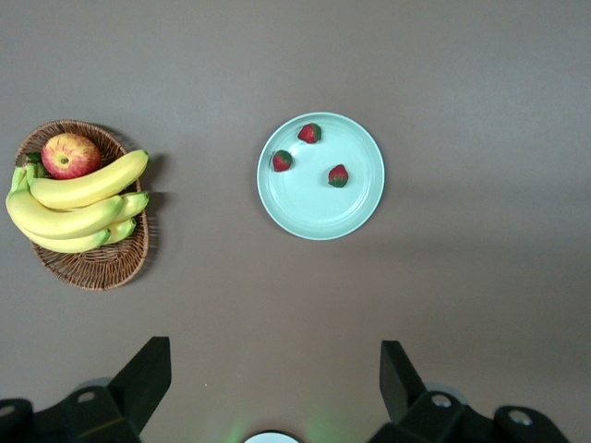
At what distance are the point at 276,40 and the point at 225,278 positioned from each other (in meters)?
0.394

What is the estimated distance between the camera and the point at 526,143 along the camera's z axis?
0.561 meters

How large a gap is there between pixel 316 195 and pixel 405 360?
0.463 meters

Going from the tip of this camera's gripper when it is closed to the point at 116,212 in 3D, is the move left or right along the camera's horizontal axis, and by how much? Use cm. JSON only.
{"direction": "left", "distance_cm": 25.8}

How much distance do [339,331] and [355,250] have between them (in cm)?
15.3

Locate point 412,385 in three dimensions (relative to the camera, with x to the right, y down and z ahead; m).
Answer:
(0.037, 0.052, 0.115)

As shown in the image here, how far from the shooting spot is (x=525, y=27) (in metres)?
0.523

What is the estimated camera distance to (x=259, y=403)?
68.0 centimetres

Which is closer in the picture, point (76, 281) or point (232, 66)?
point (232, 66)

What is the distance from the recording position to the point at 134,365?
0.125 meters

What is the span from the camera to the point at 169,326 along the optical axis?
25.60 inches

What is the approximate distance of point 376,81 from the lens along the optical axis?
546 millimetres

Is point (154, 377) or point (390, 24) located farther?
point (390, 24)

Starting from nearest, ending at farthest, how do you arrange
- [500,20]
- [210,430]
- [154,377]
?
[154,377] < [500,20] < [210,430]

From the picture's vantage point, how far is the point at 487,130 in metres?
0.558

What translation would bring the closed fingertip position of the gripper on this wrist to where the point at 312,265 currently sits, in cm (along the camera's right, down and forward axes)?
(3.5, 0.6, 45.0)

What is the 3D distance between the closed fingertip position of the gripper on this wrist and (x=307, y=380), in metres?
0.551

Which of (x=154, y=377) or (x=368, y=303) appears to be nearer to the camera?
(x=154, y=377)

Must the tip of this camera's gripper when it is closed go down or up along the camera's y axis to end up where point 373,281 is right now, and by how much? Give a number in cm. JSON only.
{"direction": "down", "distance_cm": 3.5}

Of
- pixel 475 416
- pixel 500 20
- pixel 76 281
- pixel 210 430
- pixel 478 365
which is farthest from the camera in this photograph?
pixel 210 430

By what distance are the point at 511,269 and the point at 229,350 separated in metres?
0.516

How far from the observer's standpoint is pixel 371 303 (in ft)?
2.053

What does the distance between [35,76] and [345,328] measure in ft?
2.146

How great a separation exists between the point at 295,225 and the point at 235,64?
0.268 meters

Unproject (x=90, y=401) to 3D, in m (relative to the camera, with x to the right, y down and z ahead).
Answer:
(-0.061, 0.051, 0.103)

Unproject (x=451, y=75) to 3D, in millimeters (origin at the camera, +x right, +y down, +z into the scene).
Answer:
(232, -229, 541)

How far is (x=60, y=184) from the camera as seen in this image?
51.5cm
